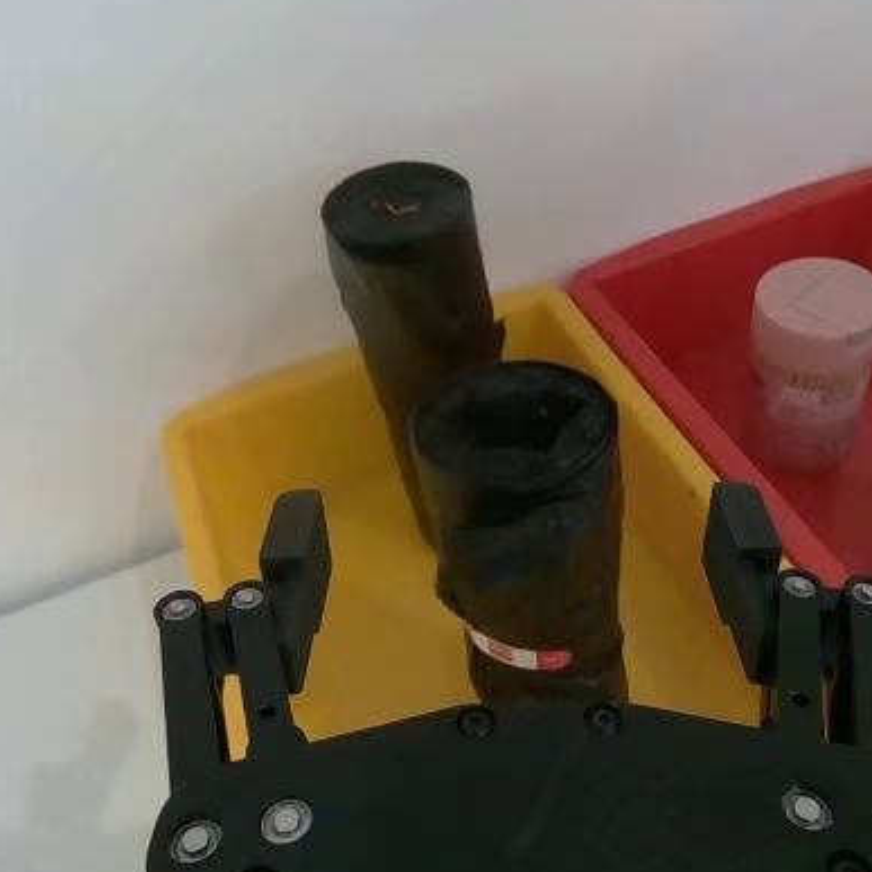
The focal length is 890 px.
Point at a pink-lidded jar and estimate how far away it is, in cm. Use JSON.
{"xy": [816, 330], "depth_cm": 34.0}
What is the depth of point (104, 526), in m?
0.395
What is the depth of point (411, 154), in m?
0.341
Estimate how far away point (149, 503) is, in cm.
39.7
